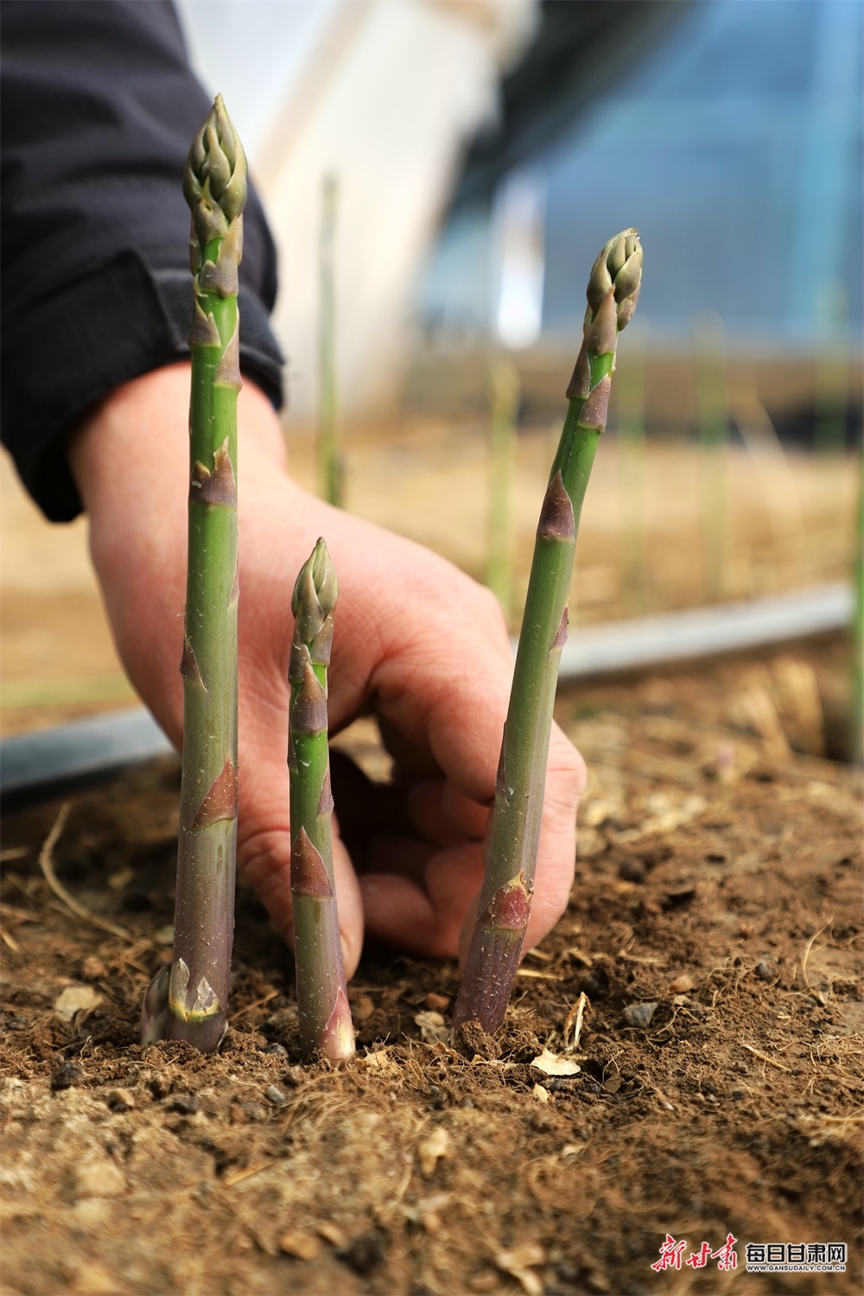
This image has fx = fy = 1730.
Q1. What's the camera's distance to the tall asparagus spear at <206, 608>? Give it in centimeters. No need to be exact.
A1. Around 39 centimeters.

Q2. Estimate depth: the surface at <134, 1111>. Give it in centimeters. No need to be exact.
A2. Around 40 centimeters.

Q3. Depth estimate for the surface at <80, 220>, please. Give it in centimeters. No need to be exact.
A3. Around 54 centimeters.

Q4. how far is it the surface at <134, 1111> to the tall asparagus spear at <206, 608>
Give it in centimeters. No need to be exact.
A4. Around 12 centimeters.

